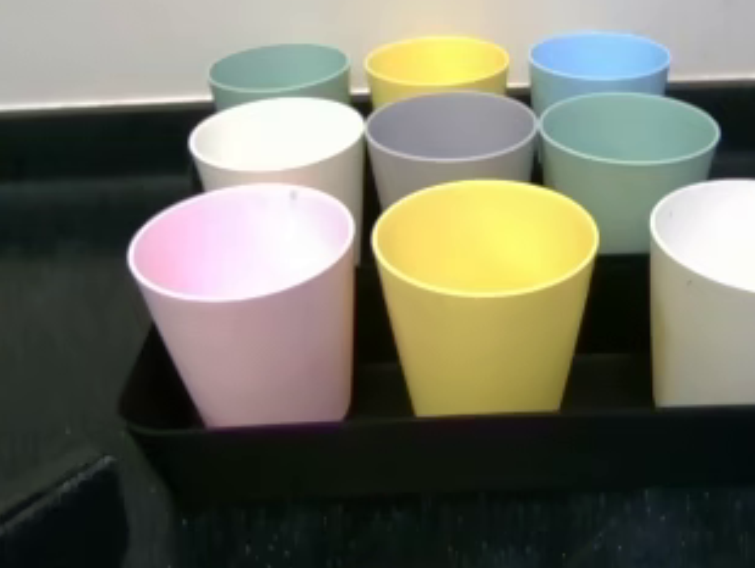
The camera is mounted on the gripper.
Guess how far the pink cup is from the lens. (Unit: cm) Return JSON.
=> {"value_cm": 24.0}
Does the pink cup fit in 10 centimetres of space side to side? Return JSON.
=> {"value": true}
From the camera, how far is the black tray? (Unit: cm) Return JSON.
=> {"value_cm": 26.7}
